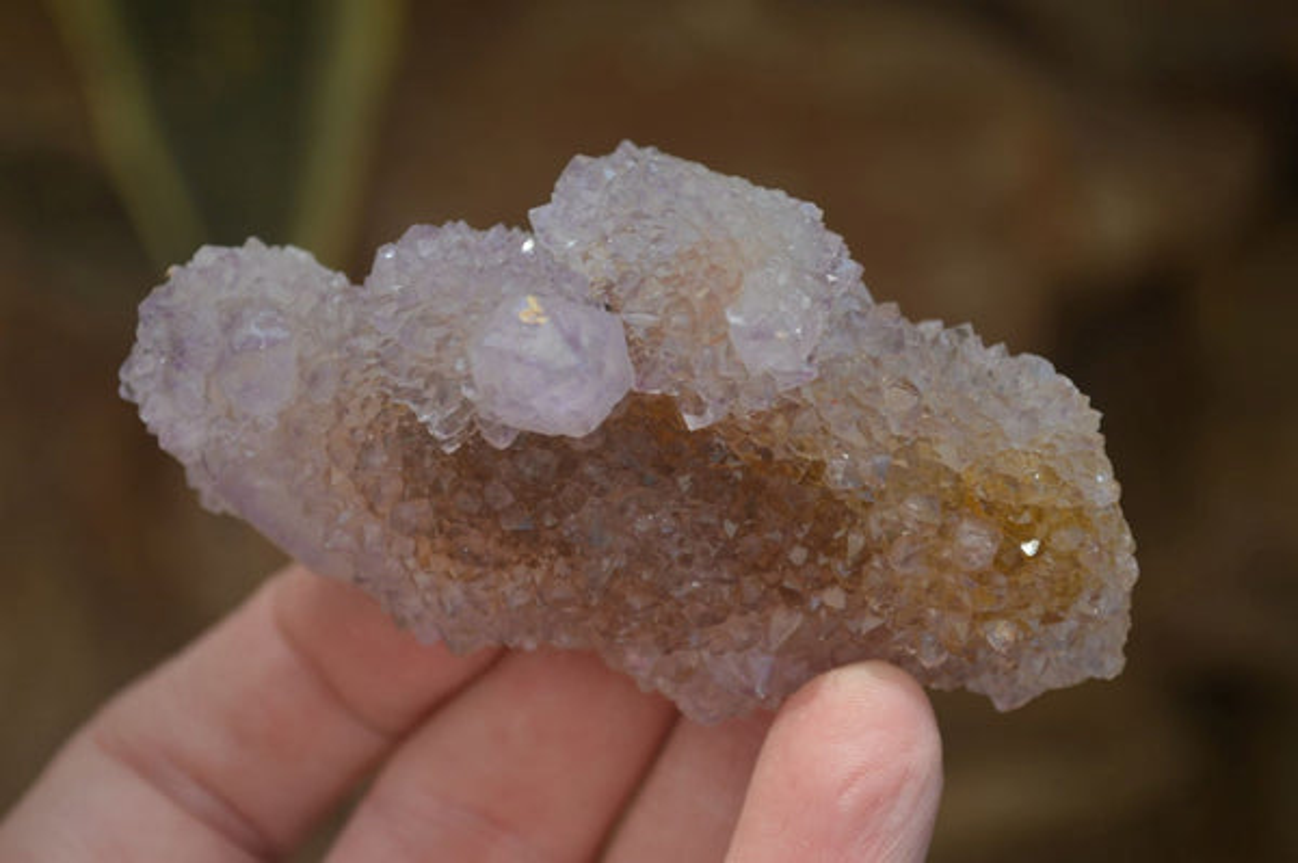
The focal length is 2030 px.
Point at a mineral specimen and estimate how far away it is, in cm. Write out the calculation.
Location: (650, 448)
Opposite edges: (139, 336), (1126, 543)
Apparent size = √((1126 - 139)² + (543 - 336)²) = 1008 px
Real size ≈ 9.4 cm
Depth = focal length × real size / apparent size = 2030 × 9.4 / 1008 = 18.9 cm
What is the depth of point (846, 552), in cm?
18.9
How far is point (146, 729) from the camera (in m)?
0.22
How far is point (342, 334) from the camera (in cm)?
19.4
